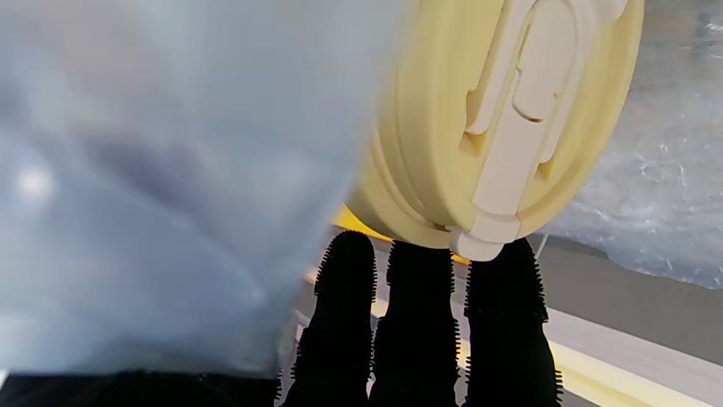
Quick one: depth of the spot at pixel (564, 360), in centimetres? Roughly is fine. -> From where the picture was taken, the spot at pixel (564, 360) is about 41 centimetres away.
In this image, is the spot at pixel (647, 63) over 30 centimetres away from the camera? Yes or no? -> no
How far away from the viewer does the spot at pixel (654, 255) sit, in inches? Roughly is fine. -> In this image, the depth of the spot at pixel (654, 255) is roughly 15 inches.
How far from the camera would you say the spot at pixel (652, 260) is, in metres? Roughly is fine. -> The spot at pixel (652, 260) appears at a camera distance of 0.39 metres.
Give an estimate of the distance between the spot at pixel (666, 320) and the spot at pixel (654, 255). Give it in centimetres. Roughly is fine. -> Straight-line distance, the spot at pixel (666, 320) to the spot at pixel (654, 255): 6 centimetres.
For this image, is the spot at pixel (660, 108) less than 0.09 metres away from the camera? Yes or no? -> no
